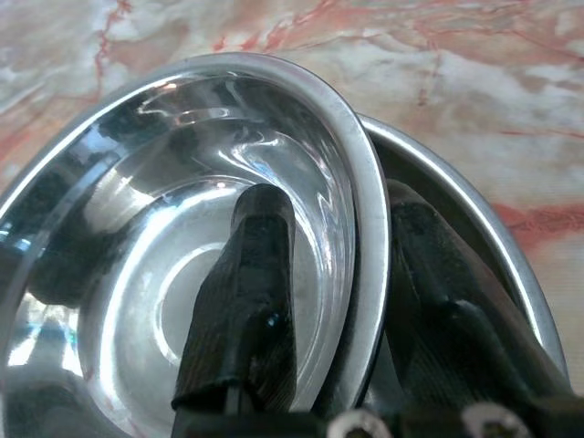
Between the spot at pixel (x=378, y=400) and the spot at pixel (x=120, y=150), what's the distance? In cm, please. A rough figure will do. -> 12
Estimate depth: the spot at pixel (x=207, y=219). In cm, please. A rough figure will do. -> 15
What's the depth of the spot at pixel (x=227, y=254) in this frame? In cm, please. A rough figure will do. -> 7
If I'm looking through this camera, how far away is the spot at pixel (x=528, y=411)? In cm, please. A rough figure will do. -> 6
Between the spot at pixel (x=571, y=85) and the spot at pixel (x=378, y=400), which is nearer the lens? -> spot at pixel (x=378, y=400)
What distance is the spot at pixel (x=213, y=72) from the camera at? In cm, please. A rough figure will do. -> 12
